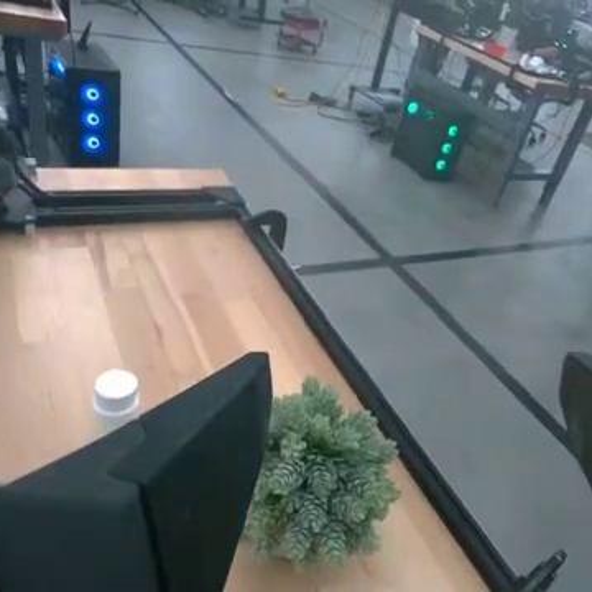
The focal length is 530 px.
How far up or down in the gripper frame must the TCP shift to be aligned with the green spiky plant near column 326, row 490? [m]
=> 0.219 down
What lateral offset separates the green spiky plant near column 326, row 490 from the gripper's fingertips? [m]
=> 0.032 left
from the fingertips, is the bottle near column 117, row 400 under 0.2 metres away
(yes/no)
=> No.
